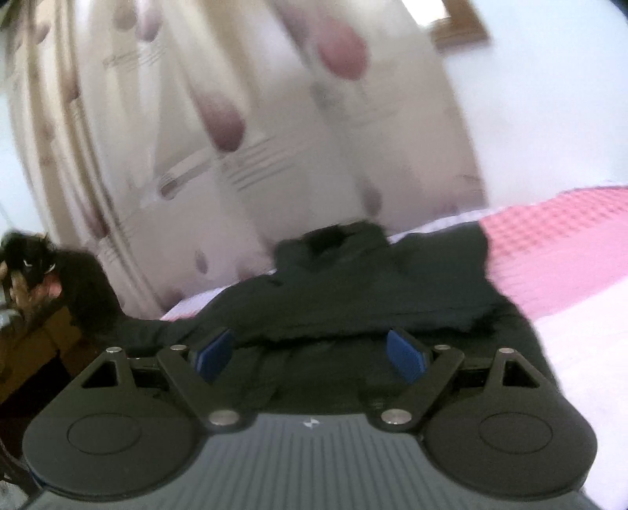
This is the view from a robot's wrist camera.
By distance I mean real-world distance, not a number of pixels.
Input: Report the point-to-point distance between point [425, 52] and point [382, 44].
Output: roughly 8.2 cm
Input: Depth comparison between point [237, 181] and point [425, 52]: which is farther?
Output: point [237, 181]
Input: Give the depth of point [123, 217] relative to the camera.
Output: roughly 69.2 cm
Input: From where the camera sits, does point [382, 44] lie nearer than point [132, 216]? (yes/no)
Output: yes
